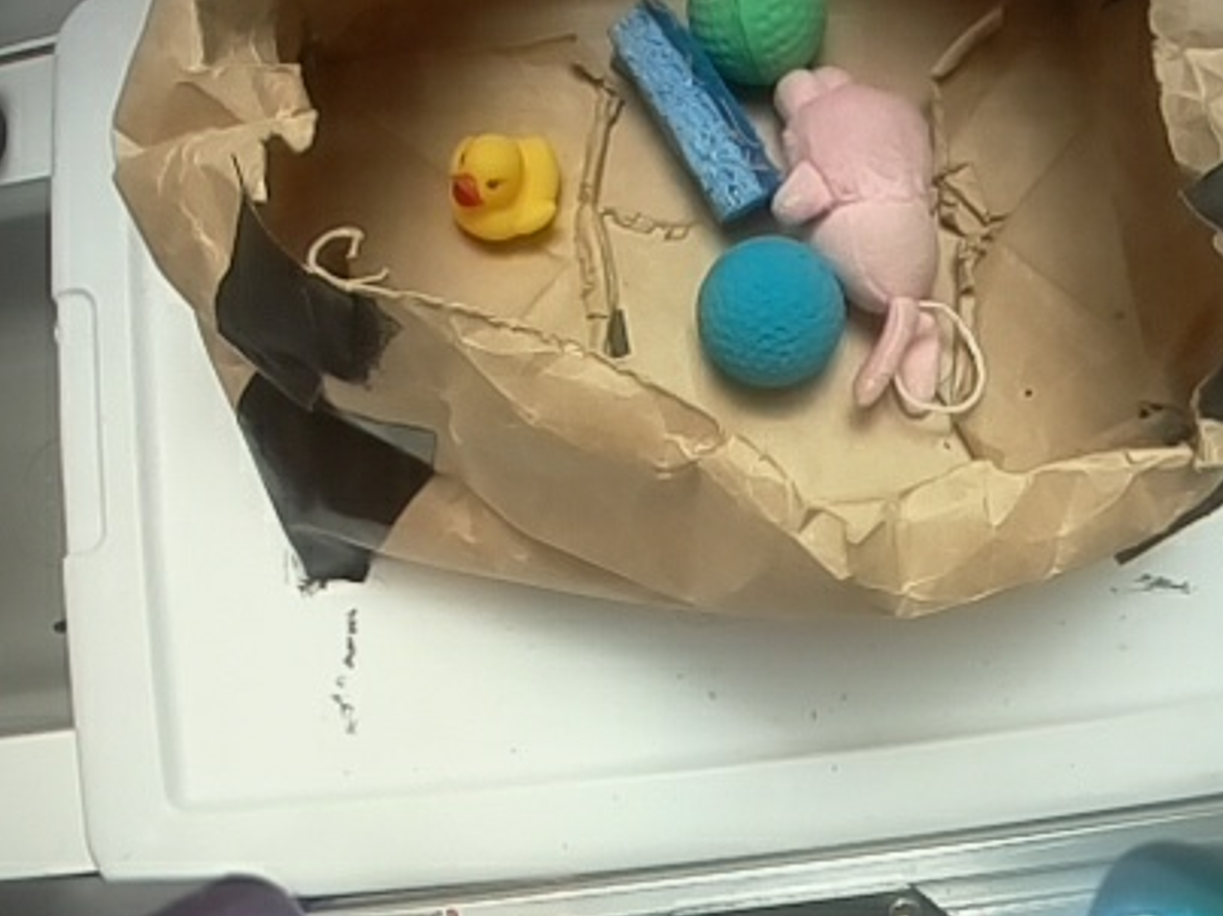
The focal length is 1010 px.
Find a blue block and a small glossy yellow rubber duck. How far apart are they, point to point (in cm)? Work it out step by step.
Blue block: pixel (696, 107), depth: about 25.9 cm
Small glossy yellow rubber duck: pixel (505, 177), depth: about 26.2 cm
Gap across the image: about 5.3 cm
Depth gap = 26.2 - 25.9 = 0.3 cm
Distance = sqrt(gap across the image^2 + depth gap^2) = sqrt(5.3^2 + 0.3^2) = 5.3 cm
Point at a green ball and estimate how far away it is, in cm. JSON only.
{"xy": [757, 7], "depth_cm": 25.0}
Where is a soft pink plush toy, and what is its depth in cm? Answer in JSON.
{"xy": [857, 189], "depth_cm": 24.3}
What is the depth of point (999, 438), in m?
0.250
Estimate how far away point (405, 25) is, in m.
0.268
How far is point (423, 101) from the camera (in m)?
0.273
